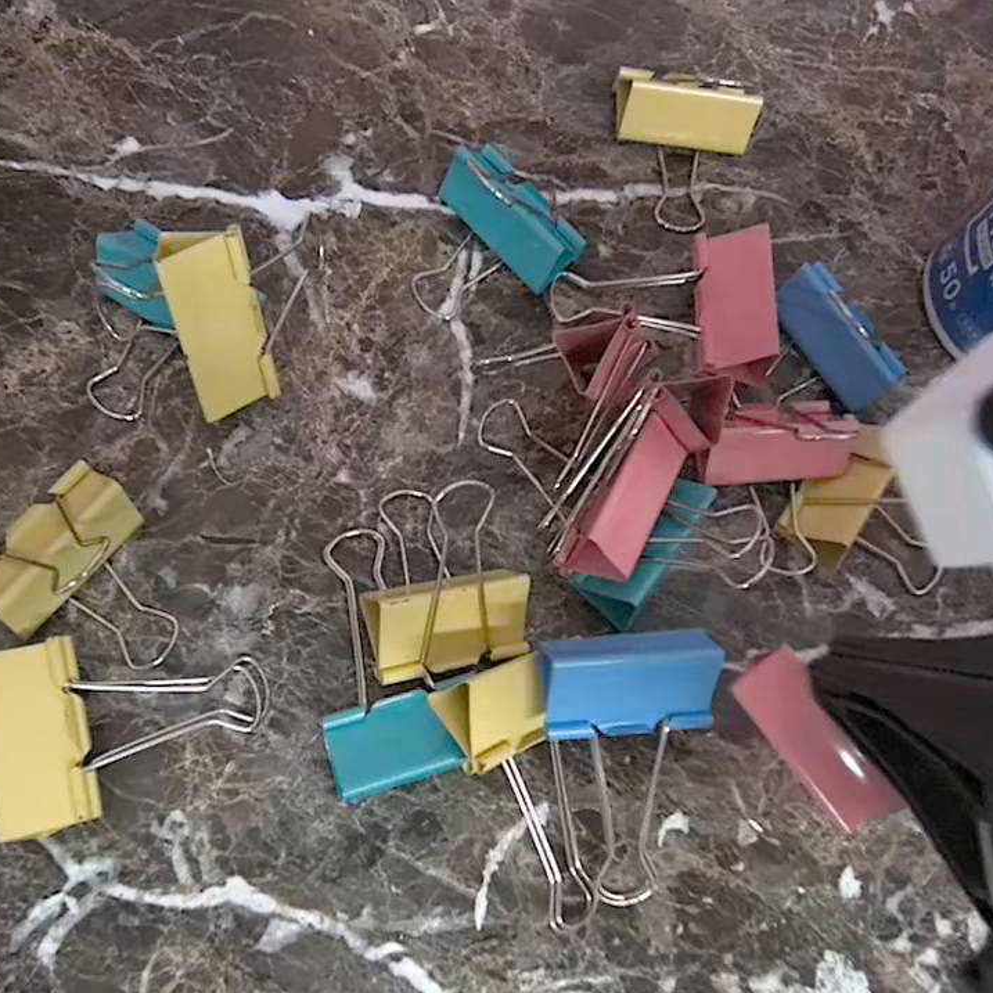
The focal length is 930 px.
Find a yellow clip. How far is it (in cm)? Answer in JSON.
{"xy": [205, 280], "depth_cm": 27.4}
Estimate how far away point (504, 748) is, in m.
0.28
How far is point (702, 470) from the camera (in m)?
0.32
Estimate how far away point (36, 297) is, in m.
0.31
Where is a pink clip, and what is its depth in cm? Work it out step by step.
Position in the image: (740, 327)
Edges: (728, 233), (741, 375)
Apparent size = √((741 − 728)² + (375 − 233)²) = 143 px
Physical size ≈ 5.3 cm
Distance = focal length × physical size / apparent size = 930 × 5.3 / 143 = 34.5 cm
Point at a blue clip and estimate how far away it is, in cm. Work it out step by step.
Position in the image: (490, 194)
Edges: (453, 155), (564, 271)
Apparent size = √((564 − 453)² + (271 − 155)²) = 161 px
Physical size ≈ 5.6 cm
Distance = focal length × physical size / apparent size = 930 × 5.6 / 161 = 32.3 cm
